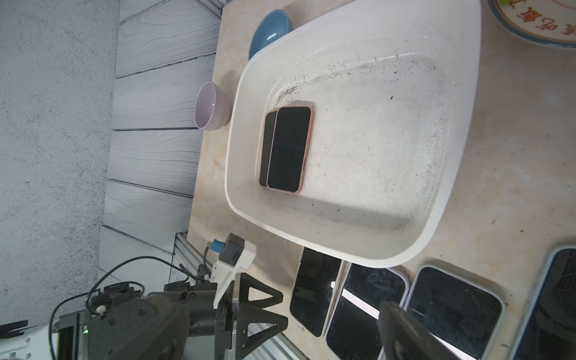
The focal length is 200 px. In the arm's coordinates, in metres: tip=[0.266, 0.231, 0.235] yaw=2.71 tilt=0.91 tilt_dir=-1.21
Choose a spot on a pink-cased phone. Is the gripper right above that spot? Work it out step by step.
Pink-cased phone: at (288, 148)
Going straight down, the gripper lands at: (384, 256)
Gap right in the picture ≈ -0.180 m
Gap up in the picture ≈ 0.154 m
Picture right, in the arm's axes = (cos(yaw), sin(yaw)) = (cos(2.71), sin(2.71)) = (-0.908, 0.418)
Picture up, in the arm's axes = (-sin(yaw), cos(yaw)) = (-0.418, -0.908)
Move = gap right × picture right + gap up × picture up = -0.180 × (-0.908, 0.418) + 0.154 × (-0.418, -0.908) = (0.099, -0.215) m
Goal = tip + move = (0.266, 0.231) + (0.099, -0.215) = (0.365, 0.016) m
Length of the move = √(0.099² + (-0.215)²) = 0.237 m
Lined up (within 0.02 m)? 0.237 ≥ 0.02, so no
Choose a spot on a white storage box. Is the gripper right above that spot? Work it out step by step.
White storage box: at (461, 124)
Going straight down, the gripper lands at: (384, 256)
Gap right in the picture ≈ 0.067 m
Gap up in the picture ≈ 0.107 m
Picture right, in the arm's axes = (cos(yaw), sin(yaw)) = (cos(2.71), sin(2.71)) = (-0.908, 0.418)
Picture up, in the arm's axes = (-sin(yaw), cos(yaw)) = (-0.418, -0.908)
Move = gap right × picture right + gap up × picture up = 0.067 × (-0.908, 0.418) + 0.107 × (-0.418, -0.908) = (-0.106, -0.069) m
Goal = tip + move = (0.266, 0.231) + (-0.106, -0.069) = (0.160, 0.162) m
Length of the move = √((-0.106)² + (-0.069)²) = 0.126 m
Lined up (within 0.02 m)? 0.126 ≥ 0.02, so no
